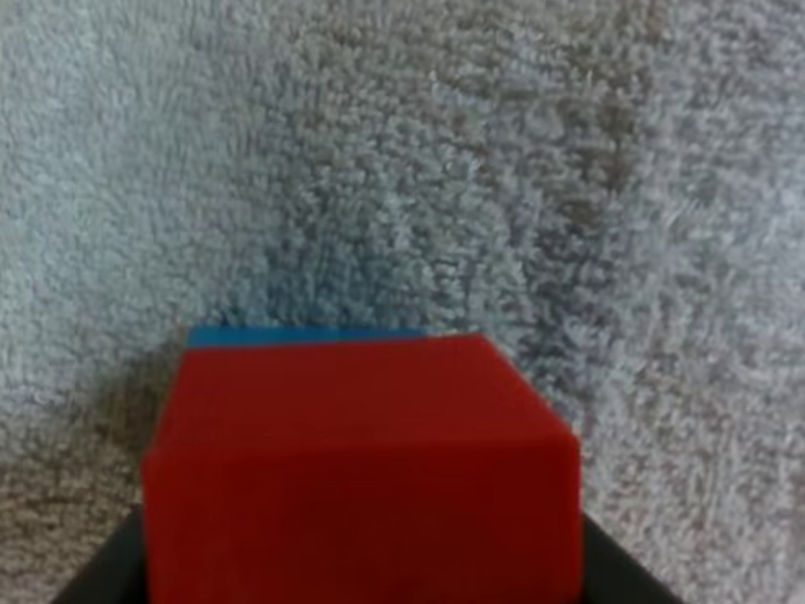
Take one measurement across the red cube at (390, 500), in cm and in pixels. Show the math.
Real span ≈ 3.7 cm
Opposite edges: (144, 500), (580, 500)
Span in pixels = 580 - 144 = 436 px
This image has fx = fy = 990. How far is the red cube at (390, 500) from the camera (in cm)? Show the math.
Depth = focal length * real span / span in pixels = 990 * 3.7 / 436 = 8.4 cm
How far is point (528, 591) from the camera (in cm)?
8.5
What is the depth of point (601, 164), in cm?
17.0
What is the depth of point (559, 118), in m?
0.169
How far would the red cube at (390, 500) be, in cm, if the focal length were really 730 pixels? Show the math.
Depth = focal length * real span / span in pixels = 730 * 3.7 / 436 = 6.2 cm
